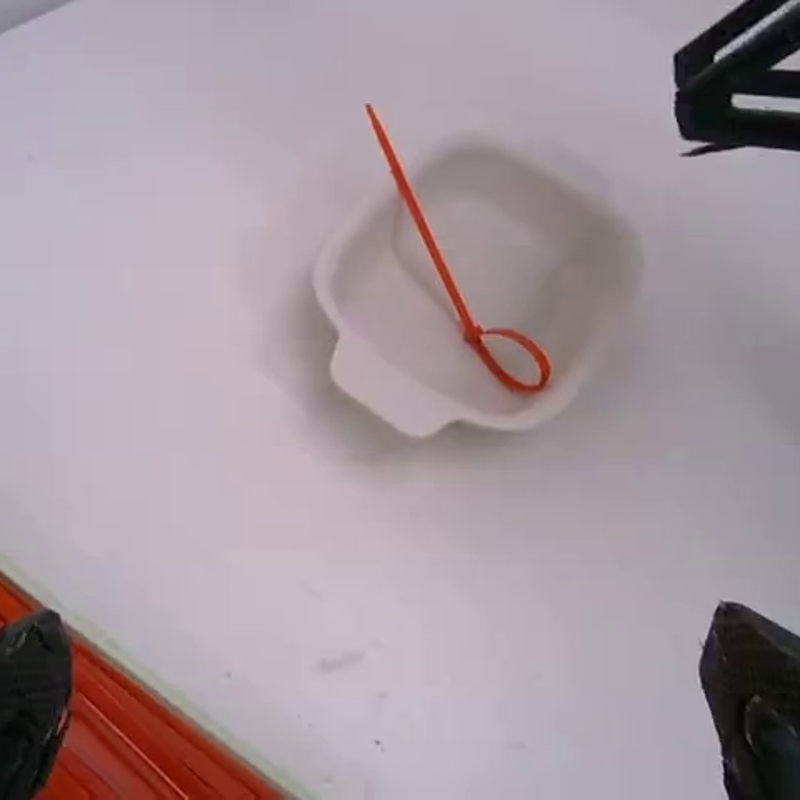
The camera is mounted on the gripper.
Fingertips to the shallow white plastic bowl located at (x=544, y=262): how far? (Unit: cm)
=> 34.8 cm.
